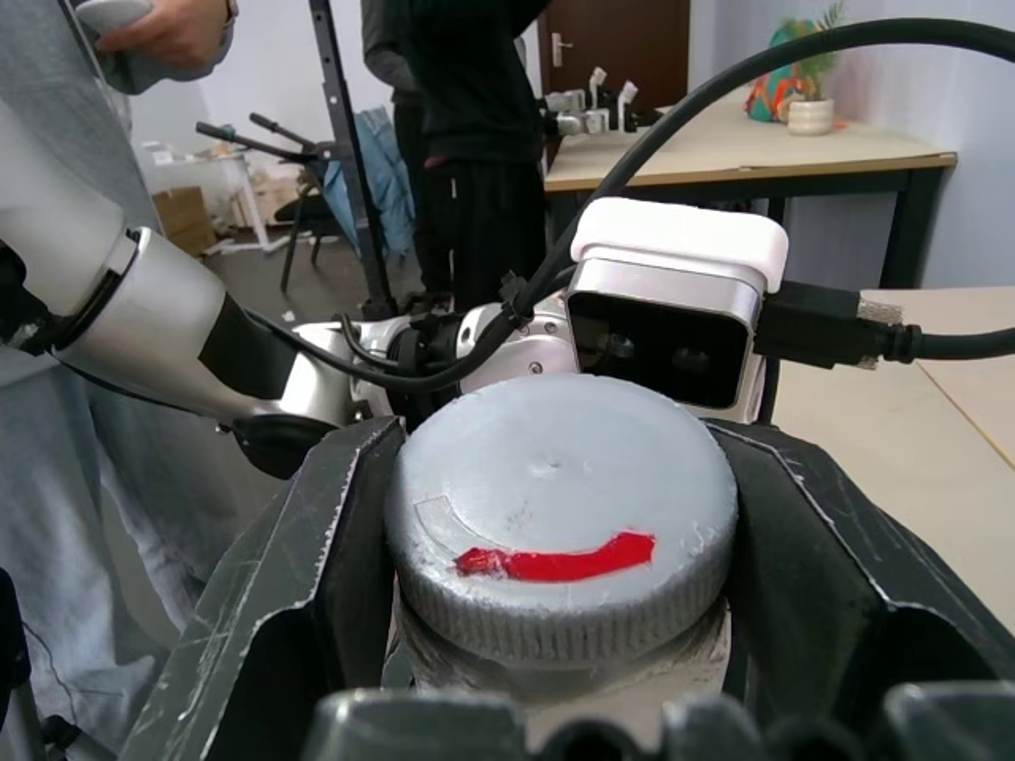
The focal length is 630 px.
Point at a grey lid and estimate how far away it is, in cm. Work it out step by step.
Location: (544, 463)
Edge pixels: (387, 520), (735, 520)
Size in pixels = 735 - 387 = 348 px
Real size: about 4.3 cm
Distance = focal length * real size / size in pixels = 630 * 4.3 / 348 = 7.8 cm
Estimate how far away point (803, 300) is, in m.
0.159
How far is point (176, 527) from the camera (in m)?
0.935
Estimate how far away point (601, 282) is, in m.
0.144
